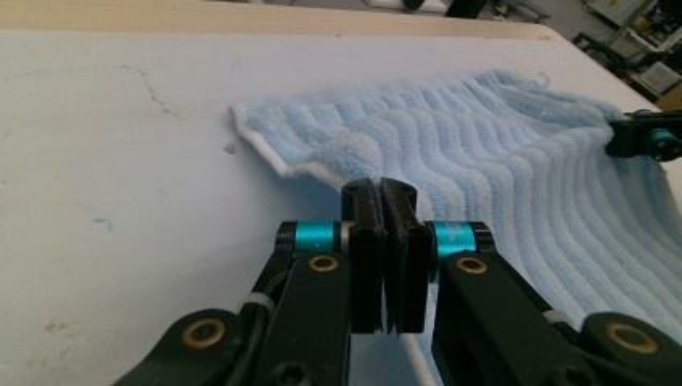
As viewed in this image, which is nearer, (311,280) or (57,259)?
(311,280)

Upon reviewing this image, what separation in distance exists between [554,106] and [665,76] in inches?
128.08

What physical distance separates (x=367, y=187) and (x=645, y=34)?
4.098 m

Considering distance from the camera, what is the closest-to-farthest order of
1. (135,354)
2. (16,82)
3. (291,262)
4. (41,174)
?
(291,262)
(135,354)
(41,174)
(16,82)

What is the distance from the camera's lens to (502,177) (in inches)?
7.16

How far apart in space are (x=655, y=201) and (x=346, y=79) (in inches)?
8.31

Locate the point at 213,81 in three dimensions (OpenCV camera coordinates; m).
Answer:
(-0.068, -0.059, 0.185)

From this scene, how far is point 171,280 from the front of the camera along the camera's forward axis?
0.116 metres

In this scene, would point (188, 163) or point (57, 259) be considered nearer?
point (57, 259)

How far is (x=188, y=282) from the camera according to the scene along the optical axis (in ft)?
0.386

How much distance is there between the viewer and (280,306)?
0.060 metres

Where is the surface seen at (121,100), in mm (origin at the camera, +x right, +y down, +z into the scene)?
(-99, -42, 157)

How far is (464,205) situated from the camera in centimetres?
17.8

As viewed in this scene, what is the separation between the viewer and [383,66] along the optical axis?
25.8cm

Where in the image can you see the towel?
[497, 161]

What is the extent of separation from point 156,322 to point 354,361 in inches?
2.57

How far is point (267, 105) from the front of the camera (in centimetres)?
18.3

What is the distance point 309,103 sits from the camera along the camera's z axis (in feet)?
0.643
